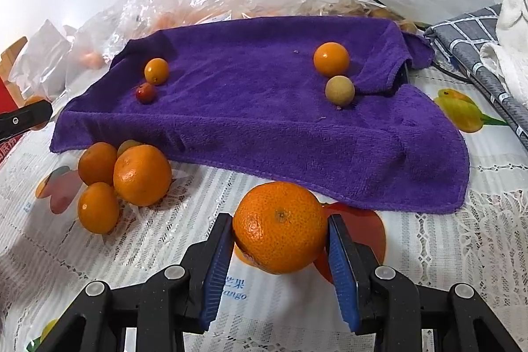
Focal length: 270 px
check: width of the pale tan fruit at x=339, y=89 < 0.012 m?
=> Nope.
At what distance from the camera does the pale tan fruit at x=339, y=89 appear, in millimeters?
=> 201 mm.
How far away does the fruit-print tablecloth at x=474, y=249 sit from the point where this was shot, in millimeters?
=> 116 mm.
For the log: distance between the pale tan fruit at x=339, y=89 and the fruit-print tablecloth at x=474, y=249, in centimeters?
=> 14.7 cm.
